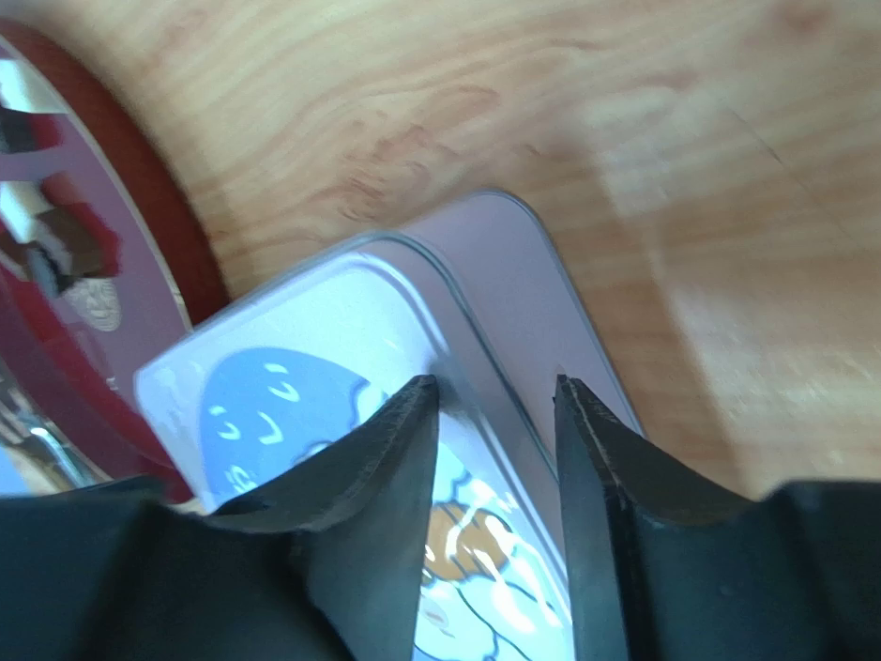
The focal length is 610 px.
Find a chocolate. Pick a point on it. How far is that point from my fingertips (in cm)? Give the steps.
Where the fingertips would meet: at (493, 390), depth ≈ 14.9 cm
Chocolate: at (1, 124), depth ≈ 30.6 cm
Ahead = object depth - fingertip depth = 30.6 - 14.9 = 15.7 cm
Right of the fingertips ≈ -25.2 cm
Down from the fingertips ≈ -11.7 cm
Straight-line distance = √(ahead² + right² + down²) = √(15.7² + (-25.2)² + (-11.7)²) = 31.9 cm
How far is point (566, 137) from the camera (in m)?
0.168
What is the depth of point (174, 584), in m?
0.038
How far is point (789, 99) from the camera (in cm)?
13.6
